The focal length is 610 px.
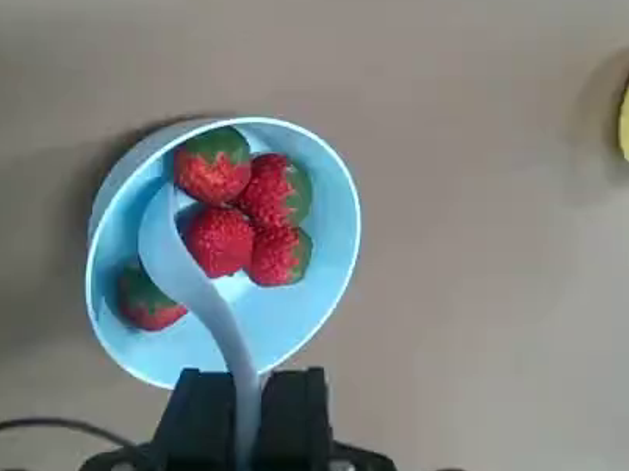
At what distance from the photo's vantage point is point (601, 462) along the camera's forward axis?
2.223ft

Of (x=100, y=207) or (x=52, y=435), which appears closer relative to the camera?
(x=100, y=207)

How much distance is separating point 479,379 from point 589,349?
151 mm

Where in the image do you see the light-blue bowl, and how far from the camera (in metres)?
(319, 279), 0.284 metres

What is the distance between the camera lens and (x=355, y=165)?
322 millimetres

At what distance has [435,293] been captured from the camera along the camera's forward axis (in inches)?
15.75

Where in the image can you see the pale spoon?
[196,290]

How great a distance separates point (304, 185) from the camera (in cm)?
26.1

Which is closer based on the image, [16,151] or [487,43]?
[16,151]

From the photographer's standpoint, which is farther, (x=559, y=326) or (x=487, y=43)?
(x=559, y=326)

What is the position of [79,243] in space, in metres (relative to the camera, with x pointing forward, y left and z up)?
(0.251, 0.099, -0.003)

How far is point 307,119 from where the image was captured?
29.3 cm

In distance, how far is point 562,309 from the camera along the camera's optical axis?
1.649ft

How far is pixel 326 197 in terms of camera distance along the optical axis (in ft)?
0.90

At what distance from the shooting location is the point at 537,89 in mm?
384

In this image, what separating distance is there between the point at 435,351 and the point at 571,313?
0.16 metres

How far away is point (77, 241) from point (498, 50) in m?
0.26

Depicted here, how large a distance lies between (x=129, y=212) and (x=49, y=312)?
58 millimetres

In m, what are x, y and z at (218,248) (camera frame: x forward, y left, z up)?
(0.242, 0.039, -0.005)
